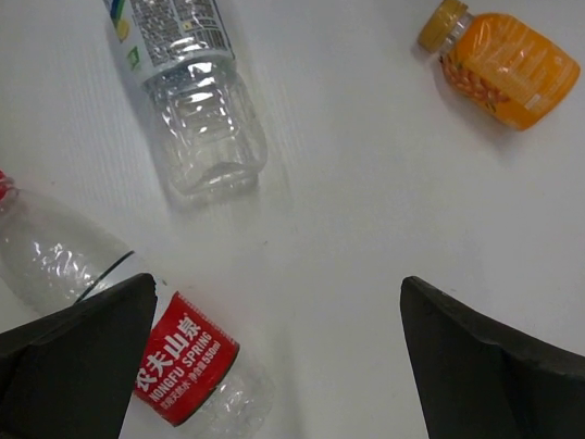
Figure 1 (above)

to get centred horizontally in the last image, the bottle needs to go left.
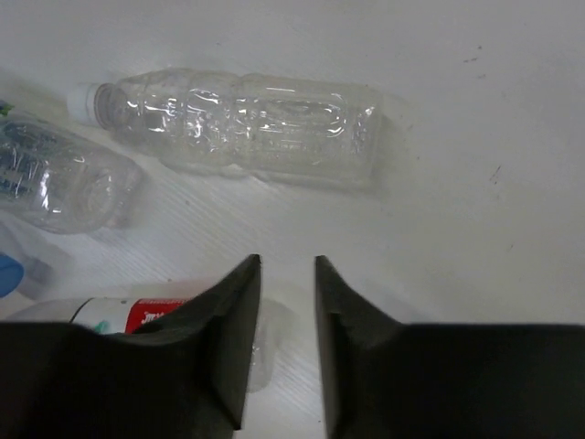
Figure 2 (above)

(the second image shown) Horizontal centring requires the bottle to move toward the right.
